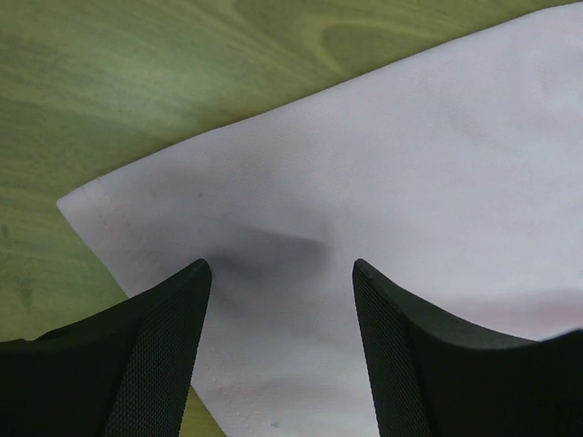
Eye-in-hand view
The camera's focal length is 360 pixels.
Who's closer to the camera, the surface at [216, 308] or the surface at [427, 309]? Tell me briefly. the surface at [427, 309]
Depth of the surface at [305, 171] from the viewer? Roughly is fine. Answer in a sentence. I'd estimate 6 in.
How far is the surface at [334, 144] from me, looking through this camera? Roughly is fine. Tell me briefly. Approximately 6 in.
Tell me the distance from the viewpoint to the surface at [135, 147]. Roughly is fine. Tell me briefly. Roughly 5 in.
